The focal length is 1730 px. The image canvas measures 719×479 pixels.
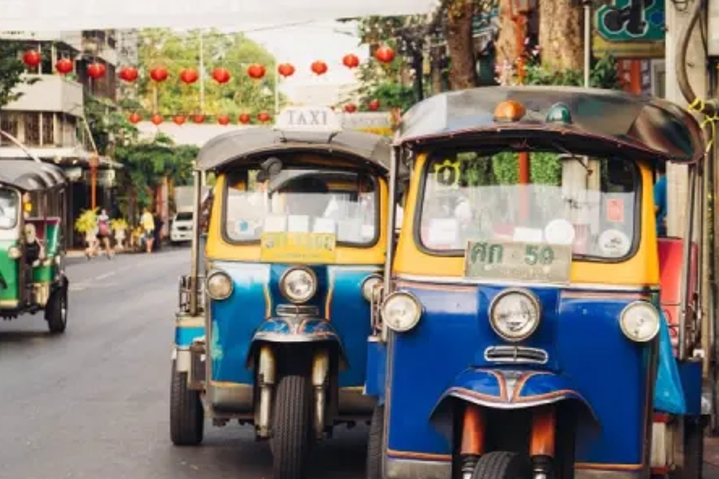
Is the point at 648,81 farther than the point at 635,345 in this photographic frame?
Yes

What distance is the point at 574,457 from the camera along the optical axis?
685cm

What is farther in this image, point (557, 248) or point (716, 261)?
point (716, 261)

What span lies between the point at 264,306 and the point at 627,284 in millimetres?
3554

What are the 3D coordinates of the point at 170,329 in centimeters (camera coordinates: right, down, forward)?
(-237, 113, 2185)

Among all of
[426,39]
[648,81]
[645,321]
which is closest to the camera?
[645,321]

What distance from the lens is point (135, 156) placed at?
80.2 m

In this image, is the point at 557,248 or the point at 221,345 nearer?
the point at 557,248

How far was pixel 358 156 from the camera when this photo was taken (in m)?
10.5

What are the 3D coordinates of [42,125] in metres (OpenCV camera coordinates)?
(-12.89, -4.65, 71.02)

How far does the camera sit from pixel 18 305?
2067 centimetres

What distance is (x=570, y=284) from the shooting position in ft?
22.6

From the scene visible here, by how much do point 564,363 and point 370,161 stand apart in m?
3.92

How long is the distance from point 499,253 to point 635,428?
2.92 ft

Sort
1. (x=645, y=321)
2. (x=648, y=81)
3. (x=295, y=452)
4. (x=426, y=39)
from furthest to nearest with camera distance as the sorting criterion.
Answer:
(x=426, y=39), (x=648, y=81), (x=295, y=452), (x=645, y=321)

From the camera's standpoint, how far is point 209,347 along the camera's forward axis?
33.1 ft

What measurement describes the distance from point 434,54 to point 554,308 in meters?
34.9

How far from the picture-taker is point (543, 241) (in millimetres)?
7057

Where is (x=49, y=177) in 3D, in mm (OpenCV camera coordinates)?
(-4131, -830, 23223)

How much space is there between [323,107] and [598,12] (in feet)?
17.2

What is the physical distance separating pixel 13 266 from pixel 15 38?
24.7m

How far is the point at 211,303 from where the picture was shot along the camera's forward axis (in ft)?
33.1

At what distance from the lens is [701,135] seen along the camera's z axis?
7.74 metres
